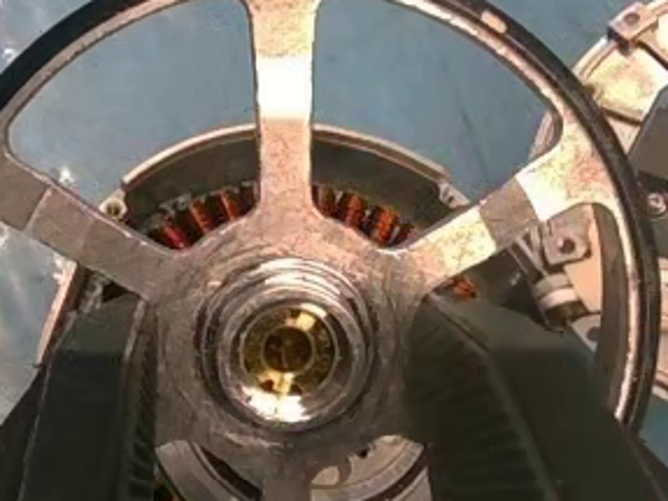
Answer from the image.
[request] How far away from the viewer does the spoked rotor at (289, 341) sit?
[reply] approximately 0.098 metres
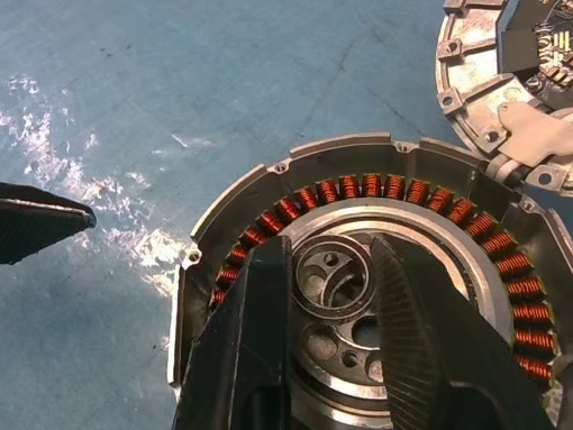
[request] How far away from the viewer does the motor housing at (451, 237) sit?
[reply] approximately 0.112 metres
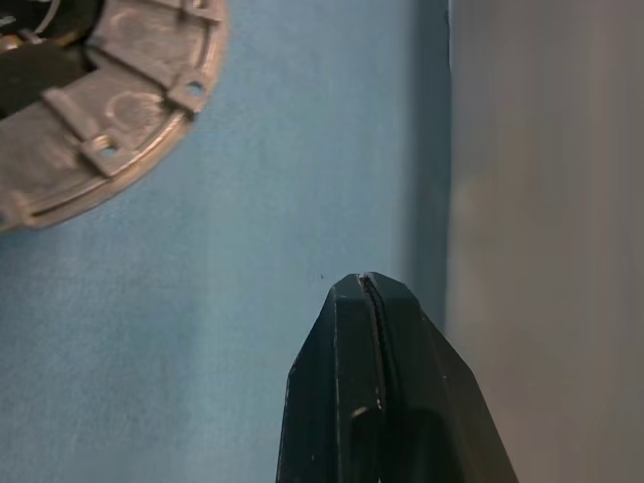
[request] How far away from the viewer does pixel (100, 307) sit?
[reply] approximately 0.157 metres
